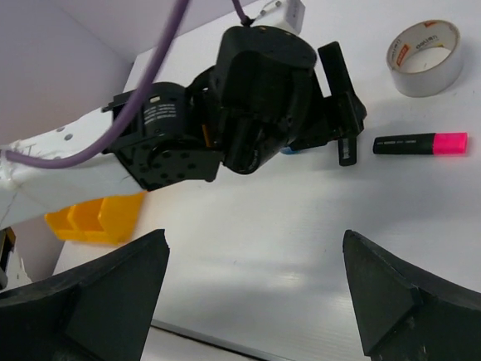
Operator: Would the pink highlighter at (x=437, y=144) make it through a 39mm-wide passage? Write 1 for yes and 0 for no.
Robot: 1
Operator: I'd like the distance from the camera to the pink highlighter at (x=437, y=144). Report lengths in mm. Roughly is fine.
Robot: 374mm.
